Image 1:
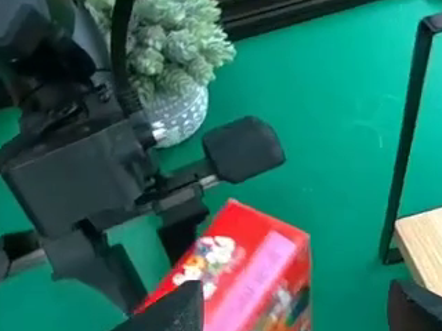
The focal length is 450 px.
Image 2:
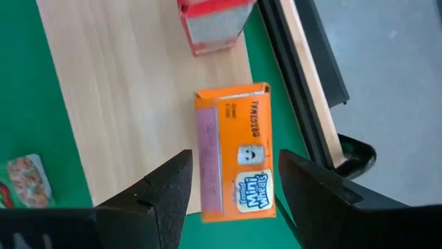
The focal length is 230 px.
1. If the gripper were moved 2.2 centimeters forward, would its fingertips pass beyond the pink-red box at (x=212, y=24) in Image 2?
No.
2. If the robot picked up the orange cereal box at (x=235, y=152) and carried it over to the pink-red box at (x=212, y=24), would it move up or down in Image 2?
up
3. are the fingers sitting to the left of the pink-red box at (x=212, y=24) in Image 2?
No.
